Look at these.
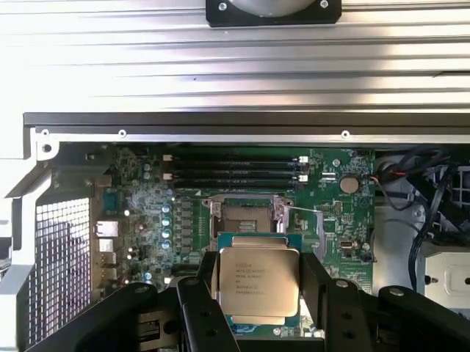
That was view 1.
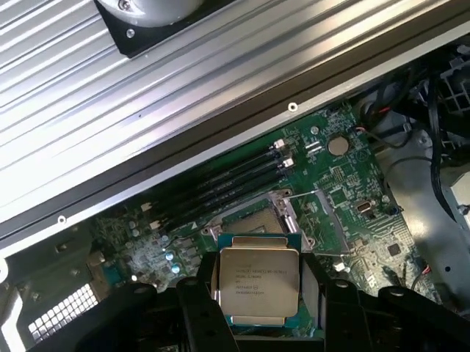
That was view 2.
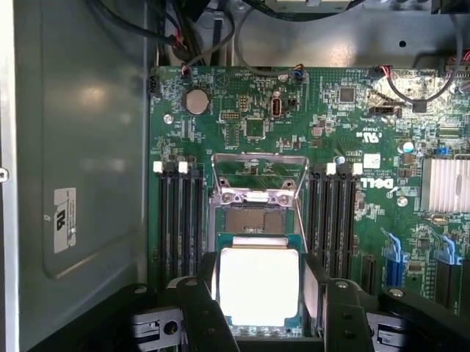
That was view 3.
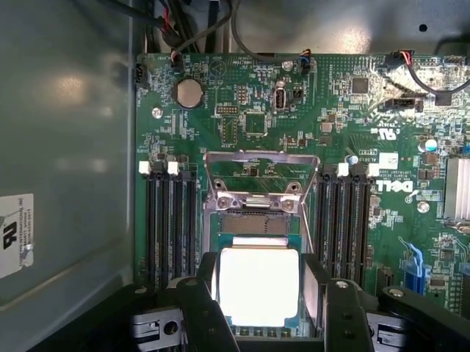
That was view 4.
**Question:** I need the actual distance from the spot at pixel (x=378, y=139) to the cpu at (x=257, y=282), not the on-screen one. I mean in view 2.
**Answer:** 21.1 cm

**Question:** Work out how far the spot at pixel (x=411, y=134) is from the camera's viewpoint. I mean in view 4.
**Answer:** 20.2 cm

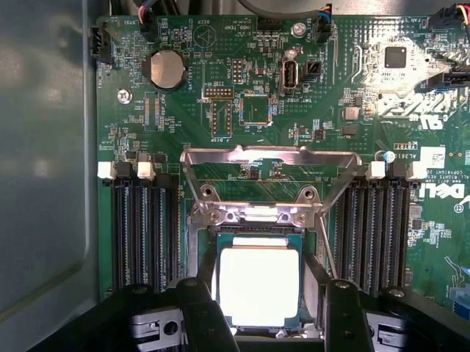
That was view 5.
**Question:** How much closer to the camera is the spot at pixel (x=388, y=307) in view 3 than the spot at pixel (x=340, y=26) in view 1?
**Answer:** 24.3 cm

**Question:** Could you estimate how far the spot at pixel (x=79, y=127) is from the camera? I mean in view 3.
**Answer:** 14.9 cm

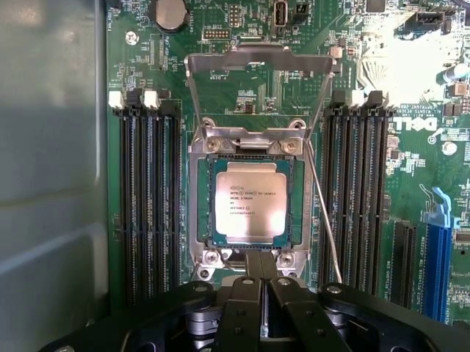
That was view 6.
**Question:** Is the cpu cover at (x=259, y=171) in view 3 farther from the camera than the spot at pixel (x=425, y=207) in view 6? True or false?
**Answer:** true

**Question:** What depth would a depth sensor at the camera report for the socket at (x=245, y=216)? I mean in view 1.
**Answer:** 32.1 cm

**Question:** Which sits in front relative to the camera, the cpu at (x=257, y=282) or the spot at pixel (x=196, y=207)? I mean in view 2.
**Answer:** the cpu at (x=257, y=282)

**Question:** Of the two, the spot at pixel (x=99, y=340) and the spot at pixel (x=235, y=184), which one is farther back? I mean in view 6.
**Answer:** the spot at pixel (x=235, y=184)

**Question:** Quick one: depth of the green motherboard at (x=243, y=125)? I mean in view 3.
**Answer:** 23.8 cm

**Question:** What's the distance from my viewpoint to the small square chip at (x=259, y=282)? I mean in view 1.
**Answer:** 13.7 cm

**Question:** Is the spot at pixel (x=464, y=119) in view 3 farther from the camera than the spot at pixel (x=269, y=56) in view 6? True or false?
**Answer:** true

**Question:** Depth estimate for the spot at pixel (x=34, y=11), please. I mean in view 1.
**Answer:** 36.0 cm

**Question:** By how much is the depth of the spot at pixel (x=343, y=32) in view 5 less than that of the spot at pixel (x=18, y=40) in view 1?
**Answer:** 21.1 cm

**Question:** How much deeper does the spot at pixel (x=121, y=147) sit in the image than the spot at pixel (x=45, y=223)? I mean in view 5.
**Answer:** 3.6 cm

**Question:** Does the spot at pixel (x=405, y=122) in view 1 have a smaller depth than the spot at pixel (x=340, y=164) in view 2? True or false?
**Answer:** true

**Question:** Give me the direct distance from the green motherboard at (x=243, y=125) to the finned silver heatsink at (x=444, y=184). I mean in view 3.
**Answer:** 16.3 cm

